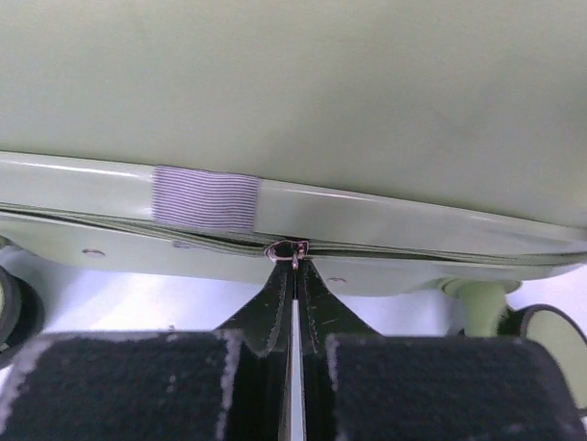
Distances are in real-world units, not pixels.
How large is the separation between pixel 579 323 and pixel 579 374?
0.251 ft

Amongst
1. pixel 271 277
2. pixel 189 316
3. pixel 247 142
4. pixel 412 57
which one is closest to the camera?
pixel 412 57

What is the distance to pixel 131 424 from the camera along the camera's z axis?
0.03 metres

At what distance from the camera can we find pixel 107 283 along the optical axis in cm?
23.1

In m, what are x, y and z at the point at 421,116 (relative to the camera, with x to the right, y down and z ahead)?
(0.028, -0.024, 0.084)

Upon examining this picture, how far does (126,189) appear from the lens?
4.38 inches

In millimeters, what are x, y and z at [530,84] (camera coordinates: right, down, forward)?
(49, -28, 77)

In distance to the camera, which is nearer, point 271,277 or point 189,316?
point 271,277

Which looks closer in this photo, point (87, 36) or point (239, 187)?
point (87, 36)

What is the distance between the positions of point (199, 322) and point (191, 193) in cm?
13.6

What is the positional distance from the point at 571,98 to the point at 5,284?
0.23 metres

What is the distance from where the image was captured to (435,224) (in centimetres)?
11.0

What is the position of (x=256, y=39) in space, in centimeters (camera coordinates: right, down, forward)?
(-0.7, -3.6, 7.5)

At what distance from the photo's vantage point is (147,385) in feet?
0.11

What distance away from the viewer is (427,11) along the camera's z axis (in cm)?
6.8

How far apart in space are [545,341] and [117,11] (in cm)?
23.1

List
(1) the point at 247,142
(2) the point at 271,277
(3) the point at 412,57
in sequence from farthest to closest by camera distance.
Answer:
(2) the point at 271,277 → (1) the point at 247,142 → (3) the point at 412,57

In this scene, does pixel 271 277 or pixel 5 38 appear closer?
pixel 5 38

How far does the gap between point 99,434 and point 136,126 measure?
0.08m

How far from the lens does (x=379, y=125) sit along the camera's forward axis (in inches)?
3.46

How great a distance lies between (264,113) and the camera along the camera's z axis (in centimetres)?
9.0

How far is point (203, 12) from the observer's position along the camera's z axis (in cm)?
7.2

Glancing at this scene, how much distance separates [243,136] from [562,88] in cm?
7.1
